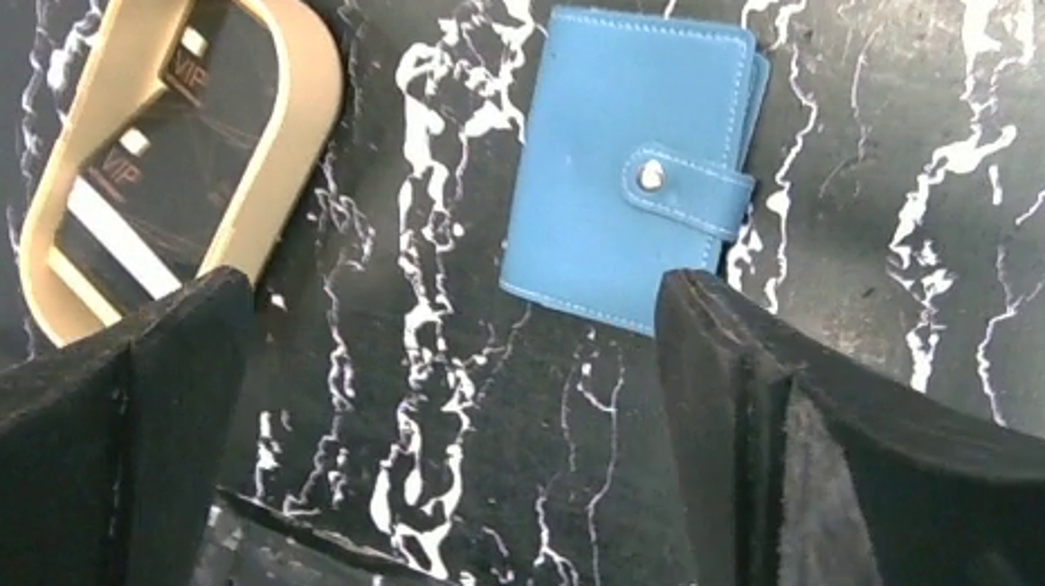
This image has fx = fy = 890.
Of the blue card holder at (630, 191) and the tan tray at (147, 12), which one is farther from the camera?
tan tray

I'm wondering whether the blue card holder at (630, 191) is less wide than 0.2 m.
yes

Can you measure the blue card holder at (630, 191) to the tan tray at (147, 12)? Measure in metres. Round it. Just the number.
0.22

